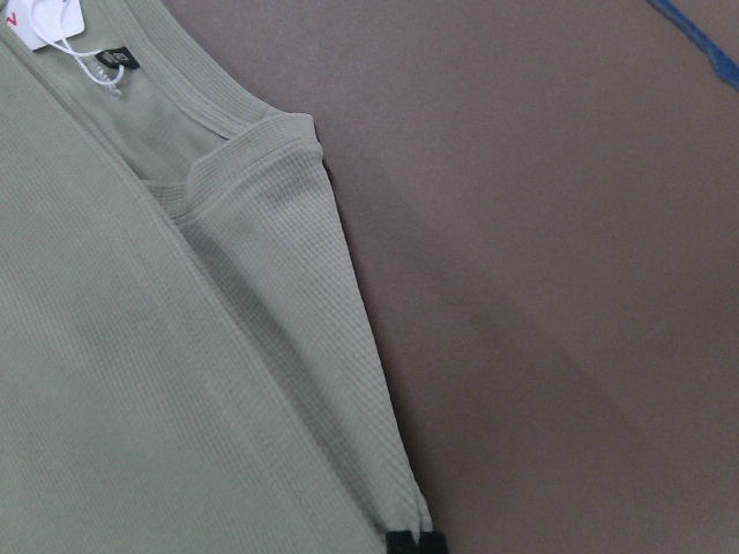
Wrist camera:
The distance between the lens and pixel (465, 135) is 0.23m.
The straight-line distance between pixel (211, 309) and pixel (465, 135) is 0.13m.
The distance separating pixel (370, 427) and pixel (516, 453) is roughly 0.06m.
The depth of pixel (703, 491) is 0.19m.
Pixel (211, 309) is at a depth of 0.24m.
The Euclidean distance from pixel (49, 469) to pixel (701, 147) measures 0.32m.
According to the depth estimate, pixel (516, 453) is 0.20m from the camera.
